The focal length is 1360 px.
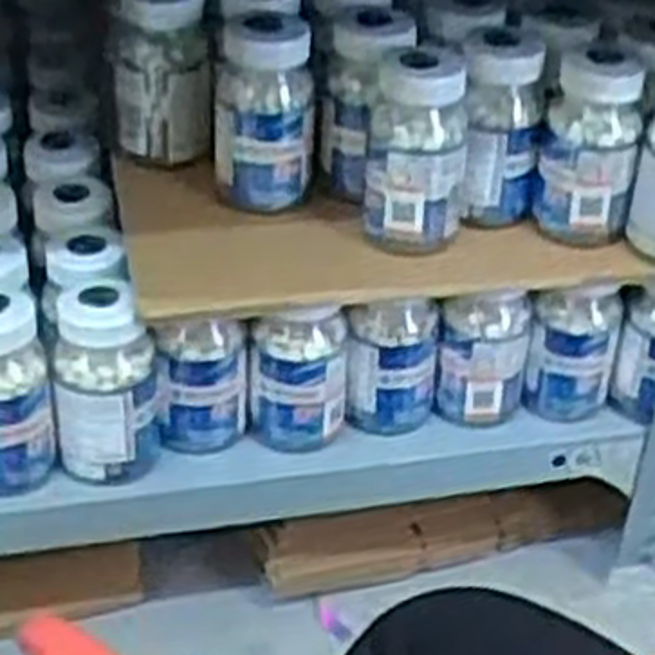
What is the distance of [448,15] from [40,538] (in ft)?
1.10

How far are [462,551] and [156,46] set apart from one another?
349 mm

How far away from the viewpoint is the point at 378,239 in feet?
2.27

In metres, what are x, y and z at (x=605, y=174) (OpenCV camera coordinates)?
(0.141, -0.078, 0.682)

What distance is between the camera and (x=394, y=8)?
2.325 feet

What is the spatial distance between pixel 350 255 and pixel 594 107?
14.4cm

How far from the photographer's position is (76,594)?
0.77 m

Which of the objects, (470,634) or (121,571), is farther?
(121,571)

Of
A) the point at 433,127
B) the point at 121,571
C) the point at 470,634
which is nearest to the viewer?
the point at 470,634

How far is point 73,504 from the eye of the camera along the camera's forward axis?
26.79 inches

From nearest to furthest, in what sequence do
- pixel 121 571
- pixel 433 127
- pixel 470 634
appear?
pixel 470 634, pixel 433 127, pixel 121 571

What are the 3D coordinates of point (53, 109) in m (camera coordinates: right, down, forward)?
(-0.158, -0.126, 0.798)

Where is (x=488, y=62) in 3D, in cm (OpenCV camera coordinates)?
(7.9, -13.1, 66.7)

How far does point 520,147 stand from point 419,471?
18.0 cm

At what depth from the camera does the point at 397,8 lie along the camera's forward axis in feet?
2.33

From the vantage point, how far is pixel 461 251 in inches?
27.56

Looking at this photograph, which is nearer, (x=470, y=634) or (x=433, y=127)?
(x=470, y=634)

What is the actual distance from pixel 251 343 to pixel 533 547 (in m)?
0.26

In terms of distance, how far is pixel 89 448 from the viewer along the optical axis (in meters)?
0.67

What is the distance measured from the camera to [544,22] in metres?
0.70

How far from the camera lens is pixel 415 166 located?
656mm

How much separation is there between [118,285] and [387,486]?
17.9 centimetres
